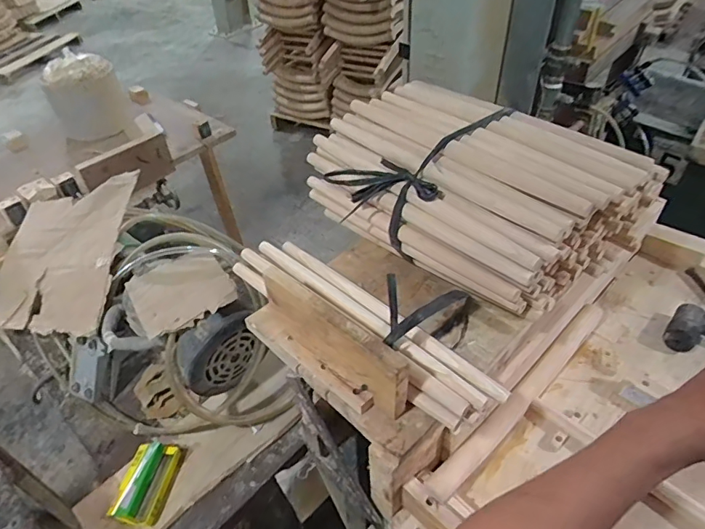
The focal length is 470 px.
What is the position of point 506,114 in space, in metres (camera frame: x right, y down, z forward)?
(0.233, -0.228, 0.717)

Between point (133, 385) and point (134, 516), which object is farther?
point (133, 385)

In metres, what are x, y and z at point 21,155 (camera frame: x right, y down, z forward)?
(-1.074, -0.352, 1.532)

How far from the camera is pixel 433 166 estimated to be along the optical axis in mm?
666

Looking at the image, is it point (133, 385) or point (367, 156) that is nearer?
point (367, 156)

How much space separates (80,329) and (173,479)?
1.084ft

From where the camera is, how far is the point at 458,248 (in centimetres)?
63.2

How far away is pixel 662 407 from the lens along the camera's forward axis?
0.347 m

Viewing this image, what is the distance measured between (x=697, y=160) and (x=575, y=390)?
1054mm

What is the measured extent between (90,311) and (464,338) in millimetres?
694

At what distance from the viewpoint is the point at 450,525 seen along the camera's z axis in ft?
1.894

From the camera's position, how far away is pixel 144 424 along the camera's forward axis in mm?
902

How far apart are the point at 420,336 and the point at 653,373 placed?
421 millimetres

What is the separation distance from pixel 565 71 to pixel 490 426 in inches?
41.89

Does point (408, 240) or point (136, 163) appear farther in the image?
point (136, 163)

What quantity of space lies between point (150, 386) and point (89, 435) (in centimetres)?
13.1

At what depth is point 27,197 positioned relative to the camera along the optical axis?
1208 millimetres

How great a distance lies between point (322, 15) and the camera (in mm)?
2624

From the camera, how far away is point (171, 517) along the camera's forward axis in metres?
0.776

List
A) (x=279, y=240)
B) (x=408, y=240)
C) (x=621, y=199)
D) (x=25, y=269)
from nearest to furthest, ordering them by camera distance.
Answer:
(x=621, y=199) → (x=408, y=240) → (x=25, y=269) → (x=279, y=240)

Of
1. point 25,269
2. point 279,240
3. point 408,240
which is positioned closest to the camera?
point 408,240

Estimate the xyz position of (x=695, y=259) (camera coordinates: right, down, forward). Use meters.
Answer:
(0.666, -0.011, 0.915)

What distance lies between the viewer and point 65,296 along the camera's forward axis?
0.944 meters
